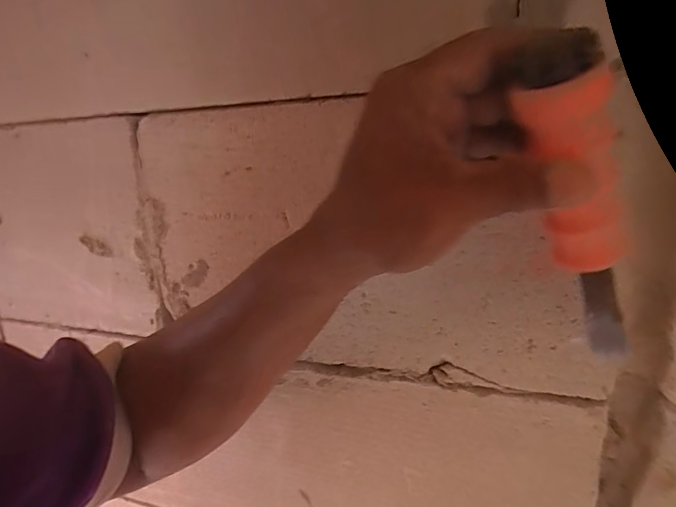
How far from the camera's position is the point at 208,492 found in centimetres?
43.5

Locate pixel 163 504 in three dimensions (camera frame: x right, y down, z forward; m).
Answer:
(-0.184, 0.265, 0.461)

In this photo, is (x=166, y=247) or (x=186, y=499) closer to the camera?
(x=166, y=247)

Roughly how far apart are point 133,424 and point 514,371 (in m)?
0.261

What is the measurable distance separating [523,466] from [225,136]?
0.324m

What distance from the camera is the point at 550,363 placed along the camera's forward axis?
287mm

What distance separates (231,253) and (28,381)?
158 millimetres

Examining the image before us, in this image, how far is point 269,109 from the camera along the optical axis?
30.6 cm

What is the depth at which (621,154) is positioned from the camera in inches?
9.60

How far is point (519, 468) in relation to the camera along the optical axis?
1.031ft

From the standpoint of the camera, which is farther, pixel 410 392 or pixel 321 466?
pixel 321 466

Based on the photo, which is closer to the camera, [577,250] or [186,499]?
[577,250]

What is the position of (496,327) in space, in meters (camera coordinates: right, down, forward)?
(0.107, 0.049, 0.293)

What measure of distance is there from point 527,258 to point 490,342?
0.211 ft

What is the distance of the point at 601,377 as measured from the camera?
279 millimetres

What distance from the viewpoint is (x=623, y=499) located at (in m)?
0.309

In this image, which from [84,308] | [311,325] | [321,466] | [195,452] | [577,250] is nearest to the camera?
[577,250]

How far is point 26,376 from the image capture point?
0.245 meters

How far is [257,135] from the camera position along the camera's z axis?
317 millimetres

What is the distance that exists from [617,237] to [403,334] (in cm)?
16.5

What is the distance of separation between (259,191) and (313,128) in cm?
6.4

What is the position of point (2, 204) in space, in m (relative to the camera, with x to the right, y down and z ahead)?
(-0.332, -0.048, 0.431)

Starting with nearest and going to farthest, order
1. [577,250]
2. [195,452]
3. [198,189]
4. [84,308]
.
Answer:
[577,250]
[195,452]
[198,189]
[84,308]
